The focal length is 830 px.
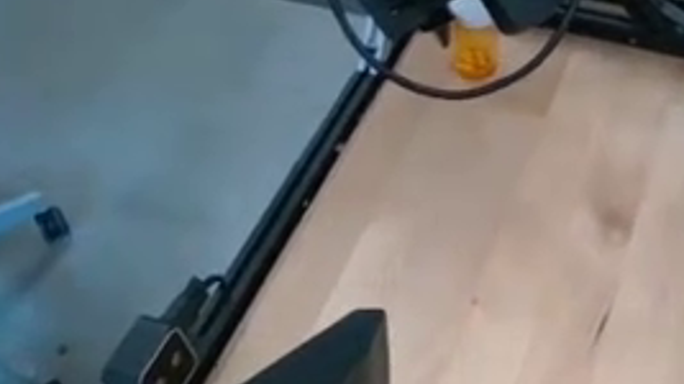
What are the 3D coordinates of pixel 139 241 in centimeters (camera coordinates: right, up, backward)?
(-38.6, -9.9, -173.9)

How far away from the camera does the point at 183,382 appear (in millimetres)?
545

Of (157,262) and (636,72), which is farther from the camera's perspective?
(157,262)

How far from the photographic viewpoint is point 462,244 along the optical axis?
1.979ft

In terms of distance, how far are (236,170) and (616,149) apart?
1268 millimetres

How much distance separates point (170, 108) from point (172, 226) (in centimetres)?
35.0

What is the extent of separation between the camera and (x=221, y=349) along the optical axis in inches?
22.68

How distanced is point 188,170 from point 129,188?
123 mm

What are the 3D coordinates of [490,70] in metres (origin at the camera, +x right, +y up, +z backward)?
(0.129, 0.105, -0.708)

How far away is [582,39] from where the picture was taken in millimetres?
730

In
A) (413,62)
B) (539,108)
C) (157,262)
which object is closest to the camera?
(539,108)

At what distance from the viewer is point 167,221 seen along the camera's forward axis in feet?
5.787

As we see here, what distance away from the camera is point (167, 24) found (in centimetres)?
219.2

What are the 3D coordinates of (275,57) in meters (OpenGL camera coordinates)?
(-0.148, 0.322, -2.062)

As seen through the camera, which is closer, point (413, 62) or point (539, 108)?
point (539, 108)

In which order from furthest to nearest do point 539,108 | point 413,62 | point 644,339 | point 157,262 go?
point 157,262 → point 413,62 → point 539,108 → point 644,339

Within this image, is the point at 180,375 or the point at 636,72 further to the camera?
the point at 636,72

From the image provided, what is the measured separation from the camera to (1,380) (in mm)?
1557

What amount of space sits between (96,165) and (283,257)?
1.369m

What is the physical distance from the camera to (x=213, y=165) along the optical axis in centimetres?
184.9

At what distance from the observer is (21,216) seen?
5.618 ft

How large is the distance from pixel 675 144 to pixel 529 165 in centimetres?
12.1

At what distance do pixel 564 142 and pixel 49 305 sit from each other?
1.267 meters
